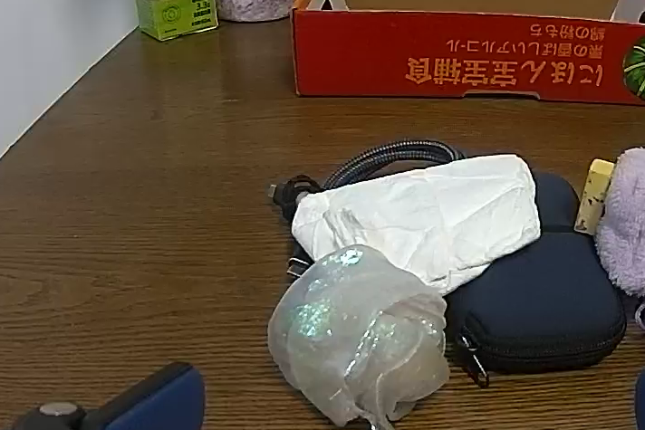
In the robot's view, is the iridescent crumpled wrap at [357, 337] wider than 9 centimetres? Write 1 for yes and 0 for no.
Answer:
0
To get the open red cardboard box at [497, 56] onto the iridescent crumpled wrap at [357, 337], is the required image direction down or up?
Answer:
down
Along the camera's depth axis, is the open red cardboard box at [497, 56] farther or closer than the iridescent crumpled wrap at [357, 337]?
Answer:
farther
